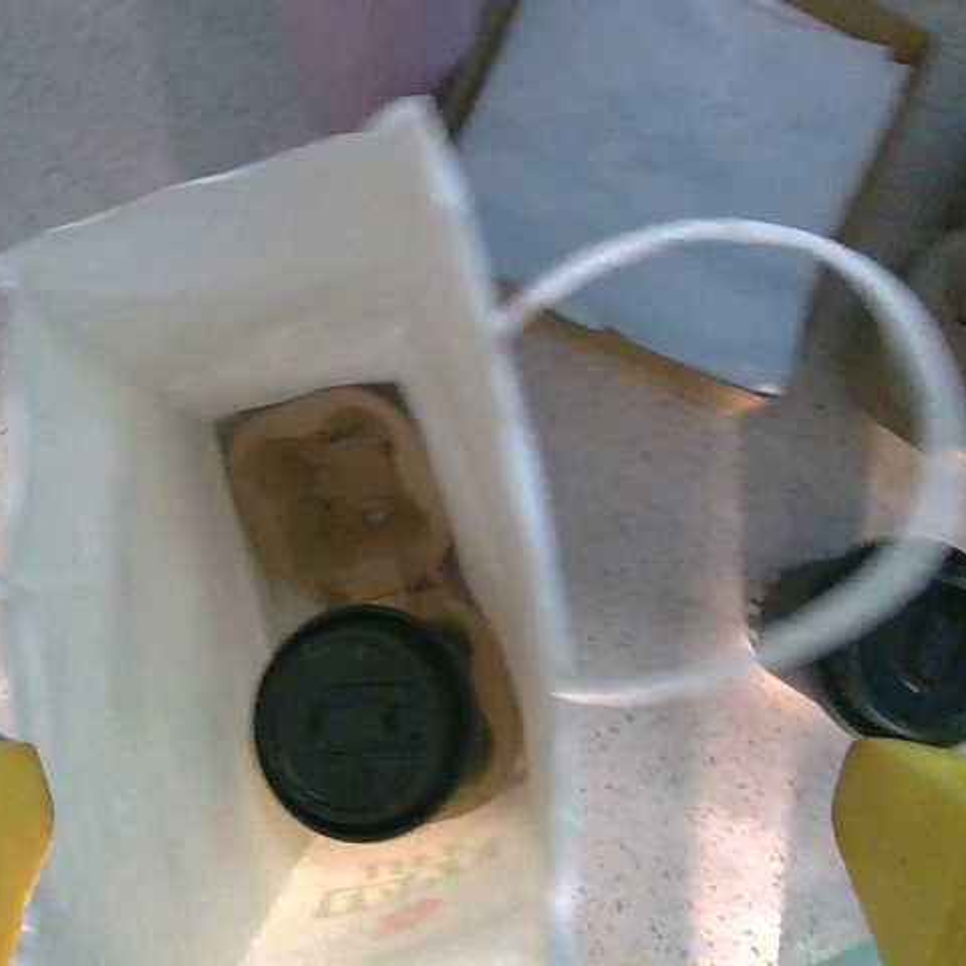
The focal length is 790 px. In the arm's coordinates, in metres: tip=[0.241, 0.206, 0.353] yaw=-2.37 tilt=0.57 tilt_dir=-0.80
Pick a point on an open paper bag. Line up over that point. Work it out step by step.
Open paper bag: at (107, 506)
Spot straight below the gripper: (438, 642)
Offset right in the picture ≈ -0.100 m
Offset up in the picture ≈ 0.047 m
Picture right, in the arm's axes = (cos(yaw), sin(yaw)) = (cos(-2.37), sin(-2.37)) = (-0.717, -0.697)
Picture up, in the arm's axes = (-sin(yaw), cos(yaw)) = (0.697, -0.717)
Move = offset right × picture right + offset up × picture up = -0.100 × (-0.717, -0.697) + 0.047 × (0.697, -0.717) = (0.104, 0.036) m
New position = tip + move = (0.241, 0.206) + (0.104, 0.036) = (0.345, 0.242) m
Distance to move = √(0.104² + 0.036²) = 0.110 m
Lined up to begin with (within 0.02 m)? 0.110 ≥ 0.02, so no
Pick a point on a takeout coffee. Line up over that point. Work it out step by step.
Takeout coffee: at (369, 721)
Spot straight below the gripper: (438, 642)
Offset right in the picture ≈ -0.025 m
Offset up in the picture ≈ -0.027 m
Picture right, in the arm's axes = (cos(yaw), sin(yaw)) = (cos(-2.37), sin(-2.37)) = (-0.717, -0.697)
Picture up, in the arm's axes = (-sin(yaw), cos(yaw)) = (0.697, -0.717)
Move = offset right × picture right + offset up × picture up = -0.025 × (-0.717, -0.697) + (-0.027) × (0.697, -0.717) = (-0.001, 0.037) m
New position = tip + move = (0.241, 0.206) + (-0.001, 0.037) = (0.240, 0.243) m
Distance to move = √((-0.001)² + 0.037²) = 0.037 m
Lined up to begin with (within 0.02 m)? 0.037 ≥ 0.02, so no
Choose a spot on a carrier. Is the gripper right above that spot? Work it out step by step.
Carrier: at (329, 473)
Spot straight below the gripper: (438, 642)
Offset right in the picture ≈ -0.056 m
Offset up in the picture ≈ 0.080 m
Picture right, in the arm's axes = (cos(yaw), sin(yaw)) = (cos(-2.37), sin(-2.37)) = (-0.717, -0.697)
Picture up, in the arm's axes = (-sin(yaw), cos(yaw)) = (0.697, -0.717)
Move = offset right × picture right + offset up × picture up = -0.056 × (-0.717, -0.697) + 0.080 × (0.697, -0.717) = (0.096, -0.018) m
New position = tip + move = (0.241, 0.206) + (0.096, -0.018) = (0.337, 0.188) m
Distance to move = √(0.096² + (-0.018)²) = 0.098 m
Lined up (within 0.02 m)? 0.098 ≥ 0.02, so no
